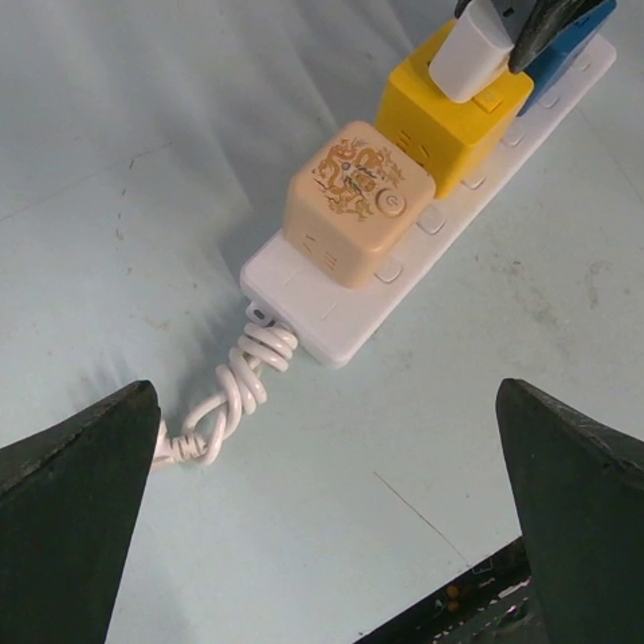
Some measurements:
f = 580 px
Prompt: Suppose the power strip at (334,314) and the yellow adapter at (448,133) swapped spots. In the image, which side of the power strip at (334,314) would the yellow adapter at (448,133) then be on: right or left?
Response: left

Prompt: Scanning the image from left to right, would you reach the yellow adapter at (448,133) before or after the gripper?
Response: after

